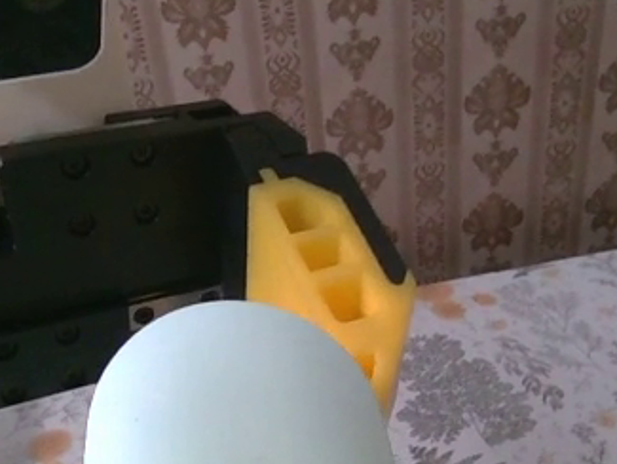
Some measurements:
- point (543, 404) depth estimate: 605 mm.
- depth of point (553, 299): 736 mm.
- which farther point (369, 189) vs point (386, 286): Point (369, 189).
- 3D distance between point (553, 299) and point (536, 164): 167 mm.
